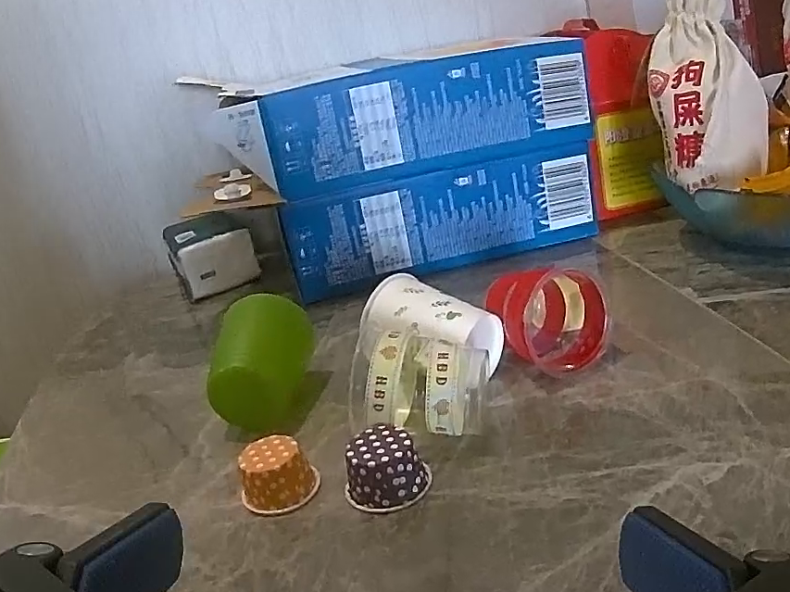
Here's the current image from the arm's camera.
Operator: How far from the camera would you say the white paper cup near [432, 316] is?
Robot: 44.9 centimeters
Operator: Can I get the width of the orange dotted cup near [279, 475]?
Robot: 4.2 centimeters
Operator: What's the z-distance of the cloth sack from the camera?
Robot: 51.9 centimeters
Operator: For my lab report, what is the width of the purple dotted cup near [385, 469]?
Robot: 4.6 centimeters
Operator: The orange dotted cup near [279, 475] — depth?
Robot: 38.1 centimeters
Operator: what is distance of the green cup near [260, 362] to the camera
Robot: 45.4 centimeters
